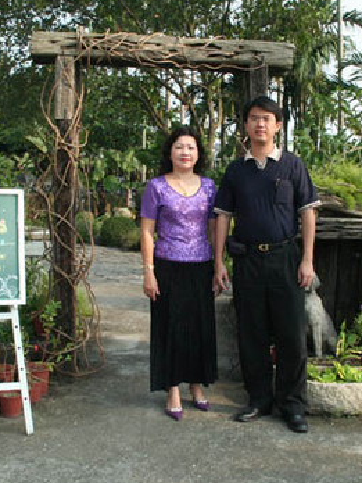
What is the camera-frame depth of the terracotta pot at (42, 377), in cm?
446.9
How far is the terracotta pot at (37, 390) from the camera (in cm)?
431.6
